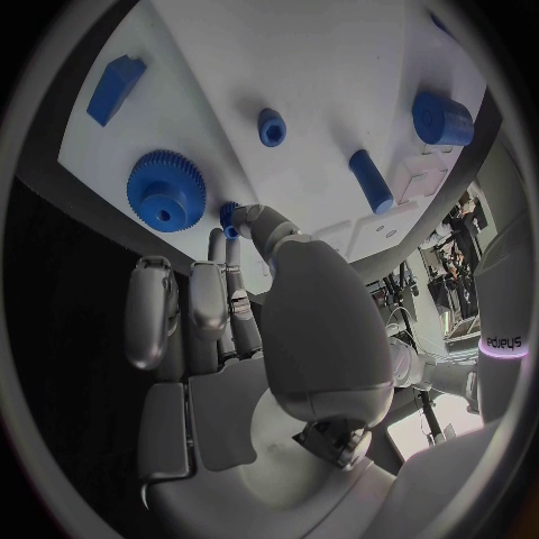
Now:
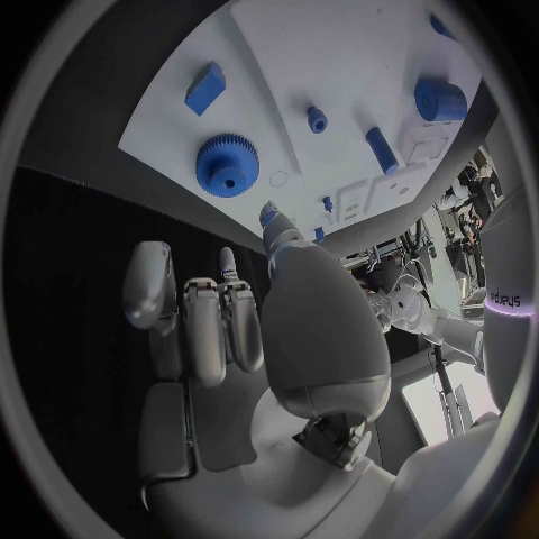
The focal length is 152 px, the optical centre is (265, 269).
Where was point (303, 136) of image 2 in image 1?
[257, 153]
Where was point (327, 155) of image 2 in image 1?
[295, 185]
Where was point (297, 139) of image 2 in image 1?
[248, 159]
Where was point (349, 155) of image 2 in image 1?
[327, 187]
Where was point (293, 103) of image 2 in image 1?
[238, 104]
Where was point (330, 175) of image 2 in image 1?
[303, 213]
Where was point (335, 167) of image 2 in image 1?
[308, 203]
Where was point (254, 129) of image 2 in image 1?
[193, 145]
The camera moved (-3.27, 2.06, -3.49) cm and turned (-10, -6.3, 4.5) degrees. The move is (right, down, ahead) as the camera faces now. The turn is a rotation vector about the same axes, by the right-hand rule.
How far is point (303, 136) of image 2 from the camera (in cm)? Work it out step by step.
In image 1: (257, 153)
Lens distortion: too large to triangulate
Depth by eye ~ 10.5 cm
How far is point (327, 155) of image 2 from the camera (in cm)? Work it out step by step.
In image 1: (295, 185)
Lens distortion: too large to triangulate
Depth by eye ~ 12.8 cm
